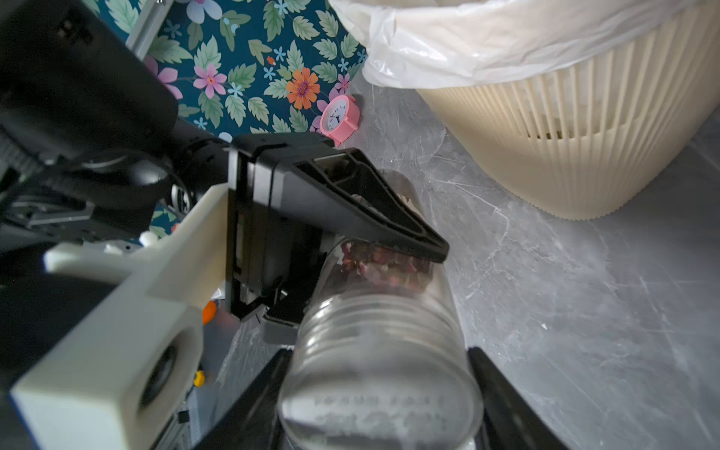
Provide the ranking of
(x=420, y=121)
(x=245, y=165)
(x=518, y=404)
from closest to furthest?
1. (x=518, y=404)
2. (x=245, y=165)
3. (x=420, y=121)

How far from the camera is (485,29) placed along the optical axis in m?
0.097

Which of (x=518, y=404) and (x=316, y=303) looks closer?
(x=518, y=404)

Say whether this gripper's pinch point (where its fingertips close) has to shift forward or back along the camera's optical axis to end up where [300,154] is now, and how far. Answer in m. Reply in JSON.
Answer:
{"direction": "forward", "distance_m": 0.026}

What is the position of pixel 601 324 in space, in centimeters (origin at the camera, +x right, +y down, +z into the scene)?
(24.1, 10.4, 26.4)

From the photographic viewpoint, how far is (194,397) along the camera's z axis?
712 mm

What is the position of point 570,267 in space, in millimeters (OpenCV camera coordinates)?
(232, 53, 294)

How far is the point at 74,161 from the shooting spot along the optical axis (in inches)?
4.33

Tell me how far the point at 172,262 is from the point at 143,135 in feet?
0.255

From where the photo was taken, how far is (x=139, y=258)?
0.085 metres

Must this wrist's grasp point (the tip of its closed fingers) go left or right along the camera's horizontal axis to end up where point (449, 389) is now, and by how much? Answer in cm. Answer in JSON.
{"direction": "right", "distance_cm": 2.2}

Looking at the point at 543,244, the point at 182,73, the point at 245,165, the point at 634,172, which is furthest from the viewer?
the point at 182,73

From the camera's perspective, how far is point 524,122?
0.513 ft

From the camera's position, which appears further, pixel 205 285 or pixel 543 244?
pixel 543 244

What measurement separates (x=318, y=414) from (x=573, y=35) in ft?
0.484

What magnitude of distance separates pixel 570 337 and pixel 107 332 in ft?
1.206

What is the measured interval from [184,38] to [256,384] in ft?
2.313

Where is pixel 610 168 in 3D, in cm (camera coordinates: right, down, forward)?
(17.5, -3.5, 18.4)

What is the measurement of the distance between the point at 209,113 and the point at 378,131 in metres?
0.419

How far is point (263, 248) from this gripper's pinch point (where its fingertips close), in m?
0.070

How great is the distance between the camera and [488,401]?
7.0 centimetres

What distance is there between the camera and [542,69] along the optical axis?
4.17 inches

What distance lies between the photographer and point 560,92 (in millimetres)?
122

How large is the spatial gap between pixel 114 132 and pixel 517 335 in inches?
15.30

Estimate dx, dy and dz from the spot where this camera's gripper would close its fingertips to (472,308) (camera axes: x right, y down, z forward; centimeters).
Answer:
(13.7, 6.3, 25.0)

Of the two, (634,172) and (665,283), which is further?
(665,283)

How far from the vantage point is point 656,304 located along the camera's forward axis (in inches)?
9.66
